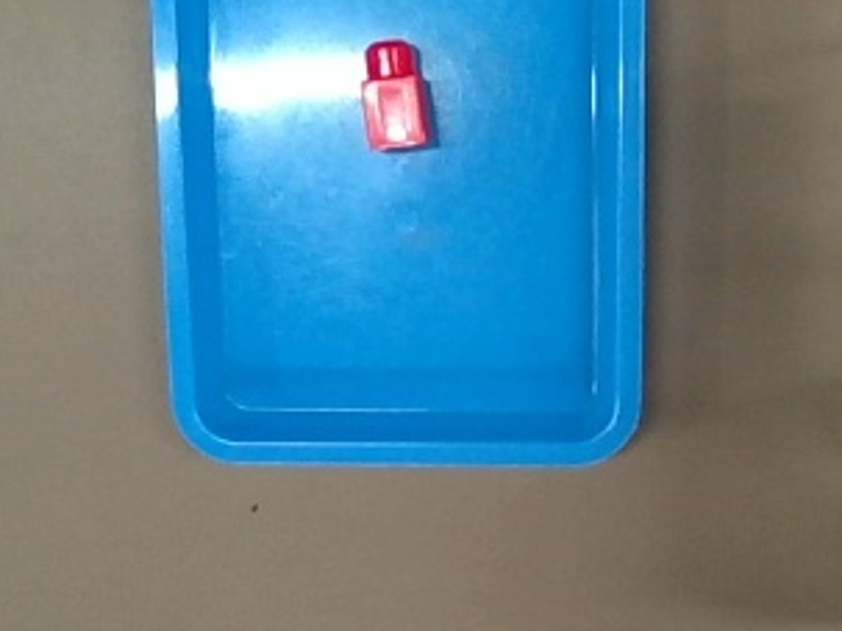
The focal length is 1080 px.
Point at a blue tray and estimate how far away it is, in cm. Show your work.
Position in the image: (195, 187)
Opposite edges: (159, 154), (646, 154)
Apparent span = 646 − 159 = 487 px
Real span ≈ 26.5 cm
Distance from the camera = focal length × real span ÷ apparent span = 1080 × 26.5 ÷ 487 = 58.8 cm
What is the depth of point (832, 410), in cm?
61.8
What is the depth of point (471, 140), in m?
0.605
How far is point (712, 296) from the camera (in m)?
0.612
